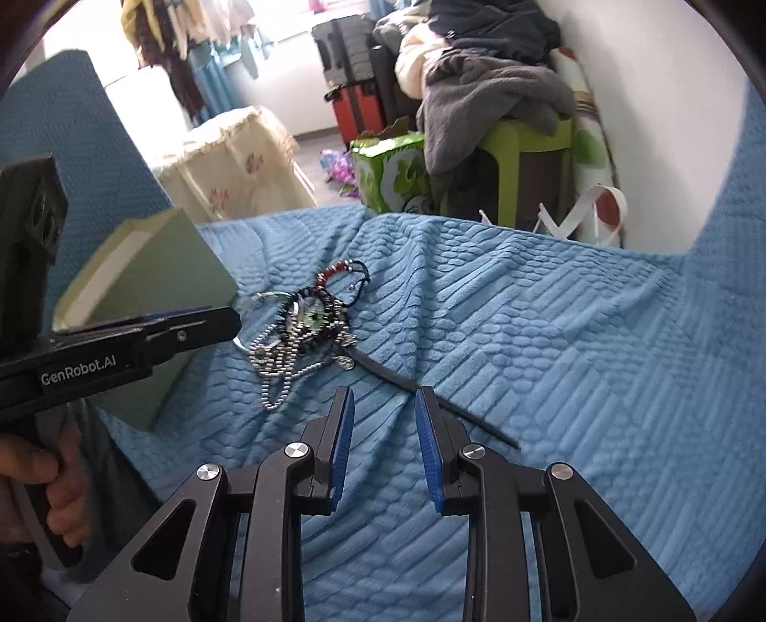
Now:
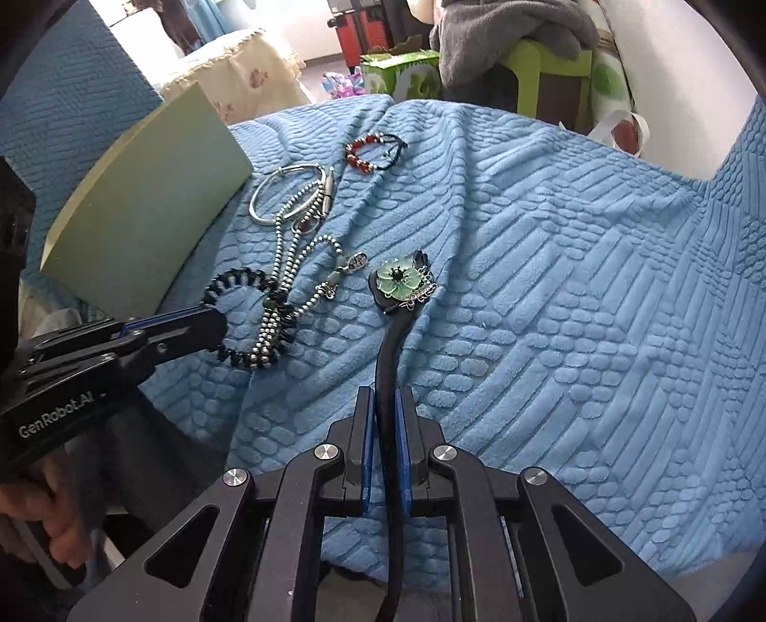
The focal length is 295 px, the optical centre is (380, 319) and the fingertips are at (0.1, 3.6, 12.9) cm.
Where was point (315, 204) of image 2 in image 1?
[289, 337]
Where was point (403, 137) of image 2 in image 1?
[369, 265]
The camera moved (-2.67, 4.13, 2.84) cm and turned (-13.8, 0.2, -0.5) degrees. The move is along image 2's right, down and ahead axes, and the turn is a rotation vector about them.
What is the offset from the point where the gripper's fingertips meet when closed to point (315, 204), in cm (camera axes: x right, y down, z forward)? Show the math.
In image 1: (289, 337)
Lens distortion: too large to triangulate
Depth by eye ≈ 18.5 cm
Right of the camera ≈ -4.4 cm
Down from the camera ≈ -7.7 cm
Offset = (right, down, depth) − fingertips = (-4.4, -7.7, 18.5) − (0.1, 3.6, 12.9) = (-4.5, -11.3, 5.6) cm
Between the fingers? no
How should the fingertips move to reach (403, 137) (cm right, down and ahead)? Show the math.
In image 1: (369, 265)
Lens distortion: too large to triangulate
Depth by eye ≈ 20.4 cm
Right of the camera ≈ 1.8 cm
Down from the camera ≈ -14.7 cm
Offset = (right, down, depth) − fingertips = (1.8, -14.7, 20.4) − (0.1, 3.6, 12.9) = (1.7, -18.3, 7.5) cm
Between the fingers? no
